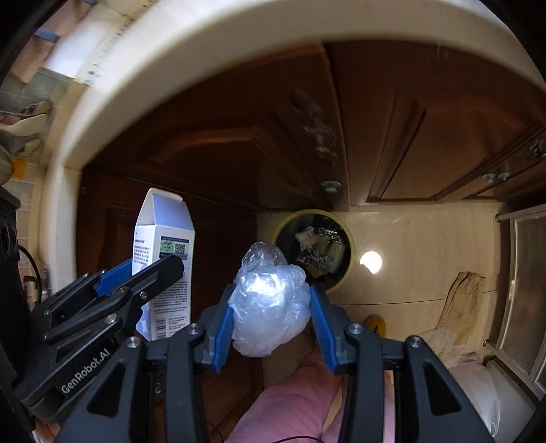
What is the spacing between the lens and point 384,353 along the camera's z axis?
0.204 feet

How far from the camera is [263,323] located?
93 mm

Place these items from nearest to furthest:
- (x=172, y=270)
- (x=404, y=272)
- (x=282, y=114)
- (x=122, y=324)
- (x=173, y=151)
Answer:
(x=122, y=324) < (x=172, y=270) < (x=282, y=114) < (x=173, y=151) < (x=404, y=272)

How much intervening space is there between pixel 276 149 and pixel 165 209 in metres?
0.163

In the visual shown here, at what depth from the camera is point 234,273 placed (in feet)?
2.225

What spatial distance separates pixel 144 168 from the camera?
28.3 centimetres

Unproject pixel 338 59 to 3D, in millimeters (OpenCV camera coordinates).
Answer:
(43, -117, 99)

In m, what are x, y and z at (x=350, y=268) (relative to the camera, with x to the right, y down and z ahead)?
(0.202, 0.093, 0.520)

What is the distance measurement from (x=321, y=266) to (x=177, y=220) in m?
0.625

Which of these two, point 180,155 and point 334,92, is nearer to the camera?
point 334,92

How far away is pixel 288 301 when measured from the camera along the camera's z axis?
0.098 metres

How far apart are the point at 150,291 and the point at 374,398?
4.66 inches

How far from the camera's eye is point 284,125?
0.612 ft

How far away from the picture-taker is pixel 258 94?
0.444 feet

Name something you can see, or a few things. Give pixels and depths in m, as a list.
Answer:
- round bin [350, 239]: 0.521 m
- floor [427, 245]: 0.634 m

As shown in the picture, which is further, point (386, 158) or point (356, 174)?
point (356, 174)

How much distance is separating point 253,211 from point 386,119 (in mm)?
654

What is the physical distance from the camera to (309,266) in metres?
0.725
